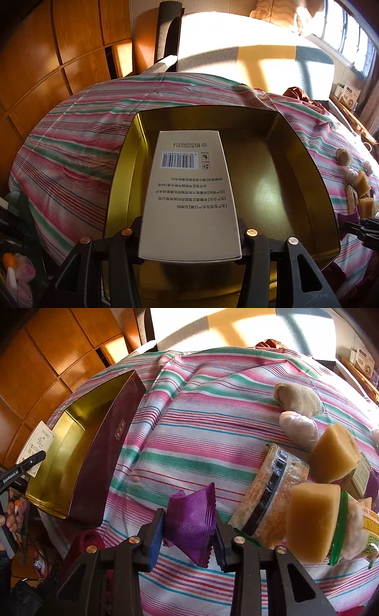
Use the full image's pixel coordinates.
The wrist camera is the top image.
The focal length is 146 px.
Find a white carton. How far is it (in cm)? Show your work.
Position in the image: (189, 189)
Edges: (145, 196), (233, 196)
Span in pixels = 233 − 145 = 88 px
True span ≈ 5.3 cm
Distance = focal length × true span ÷ span in pixels = 146 × 5.3 ÷ 88 = 8.8 cm
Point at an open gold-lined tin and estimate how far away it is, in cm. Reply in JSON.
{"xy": [305, 170], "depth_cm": 18.1}
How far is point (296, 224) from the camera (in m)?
0.162
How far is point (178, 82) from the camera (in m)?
0.401
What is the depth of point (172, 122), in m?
0.259
